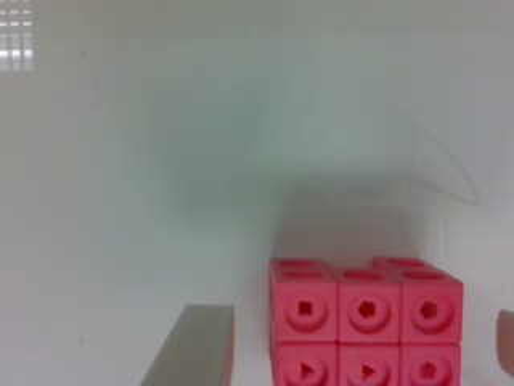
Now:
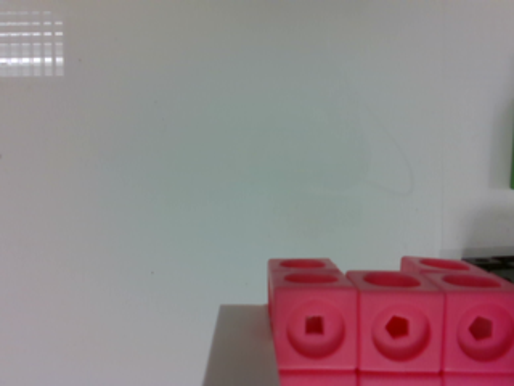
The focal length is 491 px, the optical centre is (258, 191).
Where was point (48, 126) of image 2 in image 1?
out of view
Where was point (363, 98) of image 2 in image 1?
[433, 44]
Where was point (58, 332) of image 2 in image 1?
out of view
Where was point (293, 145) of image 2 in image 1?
[318, 126]
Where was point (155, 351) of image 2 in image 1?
out of view
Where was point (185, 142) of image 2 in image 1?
[138, 125]
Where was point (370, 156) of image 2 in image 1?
[445, 141]
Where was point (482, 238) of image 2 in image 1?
out of view
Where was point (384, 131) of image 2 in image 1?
[468, 97]
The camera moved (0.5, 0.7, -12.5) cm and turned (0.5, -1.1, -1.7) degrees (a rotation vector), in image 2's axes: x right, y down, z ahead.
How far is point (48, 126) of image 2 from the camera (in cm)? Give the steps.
In image 1: out of view, so can't triangulate
Depth ≈ 31.1 cm
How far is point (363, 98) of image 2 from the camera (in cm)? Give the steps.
In image 1: (433, 44)
Lens distortion: small
Without the rotation = (433, 44) rotated by (-0.5, 1.1, 1.7) degrees = (447, 53)
Shift in x = 447 - 363 = 84 px
Pixels from centre = 447 - 258 = 189 px
Depth = (focal length · move right - pixels from centre · move ahead) / shift = (491 · 0.5 - 189 · (-12.5)) / 84 = (245.5 - (-2362.5)) / 84 = 2608 / 84 = 31.0 cm
